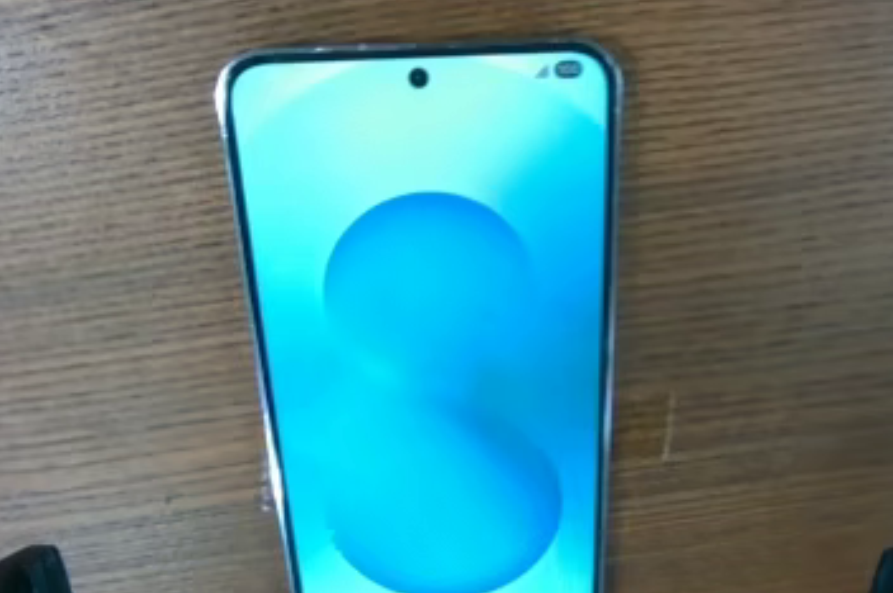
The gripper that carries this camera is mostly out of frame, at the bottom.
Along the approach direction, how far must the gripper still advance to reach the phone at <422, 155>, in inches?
3.0 in.
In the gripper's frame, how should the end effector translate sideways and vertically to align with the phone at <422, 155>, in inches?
Left by 0.4 in; up by 1.2 in.
